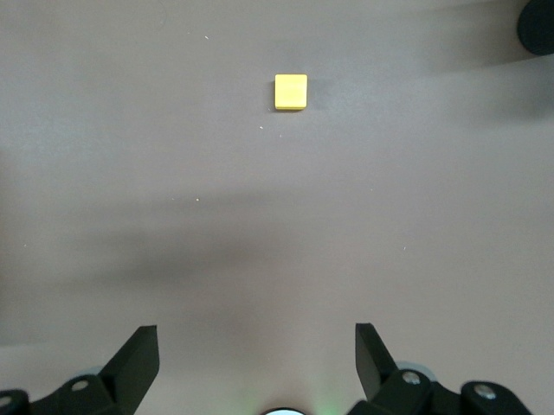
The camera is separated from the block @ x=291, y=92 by 52.5 centimeters.
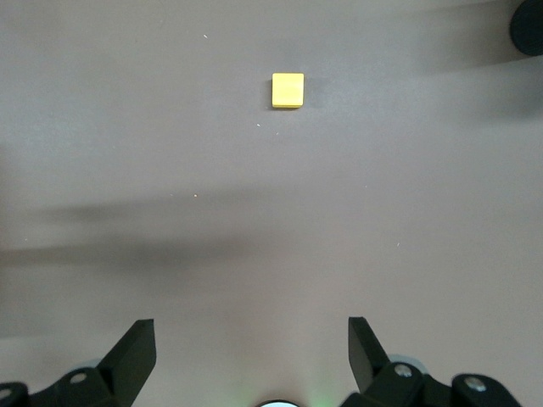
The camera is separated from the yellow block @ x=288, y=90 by 52.5 centimeters.
